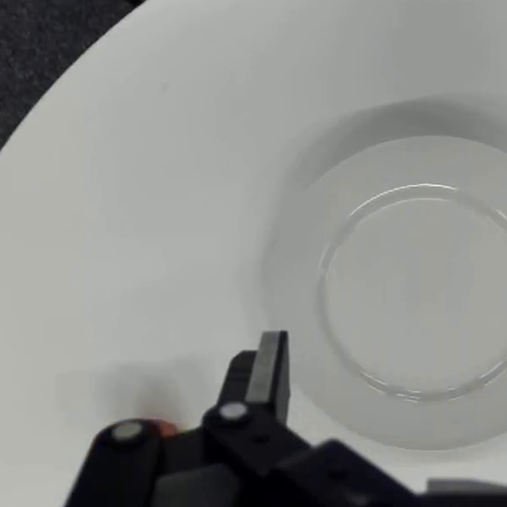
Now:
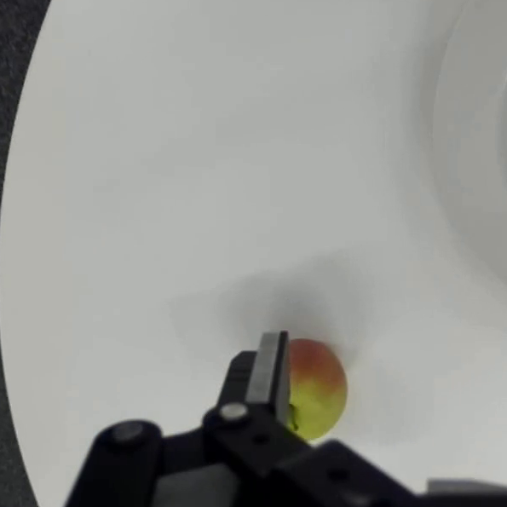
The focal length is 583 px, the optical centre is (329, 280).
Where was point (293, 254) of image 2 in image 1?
[162, 352]
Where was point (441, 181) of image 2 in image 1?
[273, 316]
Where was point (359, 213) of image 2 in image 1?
[216, 328]
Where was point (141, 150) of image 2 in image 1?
[57, 255]
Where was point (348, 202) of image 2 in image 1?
[208, 319]
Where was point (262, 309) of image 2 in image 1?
[131, 392]
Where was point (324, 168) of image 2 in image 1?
[194, 291]
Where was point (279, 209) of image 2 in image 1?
[156, 316]
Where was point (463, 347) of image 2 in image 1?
hidden
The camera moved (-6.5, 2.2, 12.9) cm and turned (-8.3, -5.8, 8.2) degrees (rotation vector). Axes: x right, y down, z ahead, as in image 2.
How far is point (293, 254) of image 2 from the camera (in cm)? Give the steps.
Same point in image 1: (162, 352)
Lens distortion: small
Corrected for the turn = (162, 352) rotated by (8.3, 5.8, -8.2) degrees = (231, 285)
Shift in x = 231 - 293 = -62 px
Pixels from centre = 231 - 329 = -98 px
Depth = (focal length * move right - pixels from centre * move ahead) / shift = (583 * (-6.5) - (-98) * 12.9) / (-62) = (-3789.5 - (-1264.2)) / (-62) = -2525.3 / (-62) = 40.7 cm
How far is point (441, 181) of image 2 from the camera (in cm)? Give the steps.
Same point in image 1: (273, 316)
Lens distortion: small
Corrected for the turn = (273, 316) rotated by (8.3, 5.8, -8.2) degrees = (332, 235)
Shift in x = 332 - 441 = -109 px
Pixels from centre = 332 - 329 = 3 px
Depth = (focal length * move right - pixels from centre * move ahead) / shift = (583 * (-6.5) - 3 * 12.9) / (-109) = (-3789.5 - 38.7) / (-109) = -3828.2 / (-109) = 35.1 cm
